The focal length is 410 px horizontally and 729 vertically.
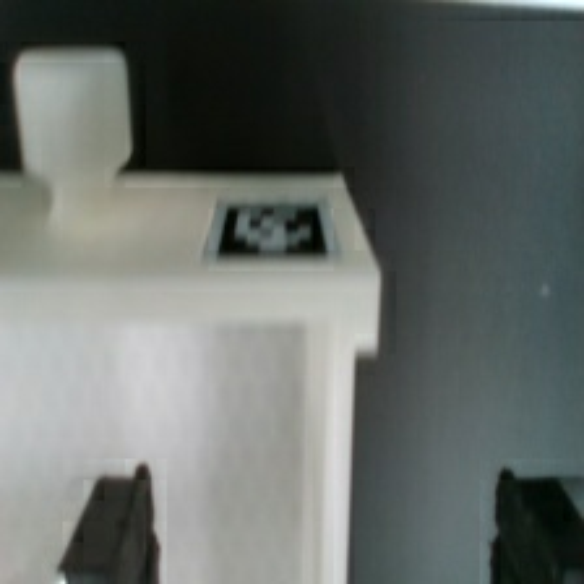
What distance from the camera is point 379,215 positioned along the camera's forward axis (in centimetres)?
11.1

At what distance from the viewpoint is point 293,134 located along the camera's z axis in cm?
10.6

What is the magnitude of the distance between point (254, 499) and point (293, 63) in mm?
70

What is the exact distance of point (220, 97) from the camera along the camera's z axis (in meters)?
0.10

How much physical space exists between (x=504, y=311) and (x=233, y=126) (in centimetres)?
8.1

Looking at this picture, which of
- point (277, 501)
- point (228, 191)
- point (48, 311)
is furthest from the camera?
point (277, 501)

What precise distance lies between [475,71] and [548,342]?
0.05 meters

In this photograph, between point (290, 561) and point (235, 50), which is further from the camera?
point (290, 561)

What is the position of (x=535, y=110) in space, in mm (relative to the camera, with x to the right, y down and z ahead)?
(62, -26, 107)

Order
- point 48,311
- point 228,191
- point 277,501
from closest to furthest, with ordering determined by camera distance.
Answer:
point 48,311
point 228,191
point 277,501

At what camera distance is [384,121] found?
10.6 centimetres

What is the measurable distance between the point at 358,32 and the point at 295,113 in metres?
0.02

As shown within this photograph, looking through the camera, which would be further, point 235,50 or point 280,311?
point 235,50

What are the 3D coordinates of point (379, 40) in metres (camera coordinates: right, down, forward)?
(0.021, -0.034, 0.102)

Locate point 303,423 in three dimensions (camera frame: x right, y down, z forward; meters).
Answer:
(0.002, 0.022, 0.117)

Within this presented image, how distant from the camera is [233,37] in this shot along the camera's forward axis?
10.1 cm

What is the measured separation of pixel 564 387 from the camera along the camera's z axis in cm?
12.4

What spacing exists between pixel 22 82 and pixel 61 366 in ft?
0.16

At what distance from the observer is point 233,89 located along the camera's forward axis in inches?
4.05

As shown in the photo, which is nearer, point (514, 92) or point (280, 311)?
point (280, 311)

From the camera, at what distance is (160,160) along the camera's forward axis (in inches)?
4.15

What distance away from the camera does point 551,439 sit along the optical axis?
0.418 ft

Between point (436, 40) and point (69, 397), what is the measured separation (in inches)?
4.28
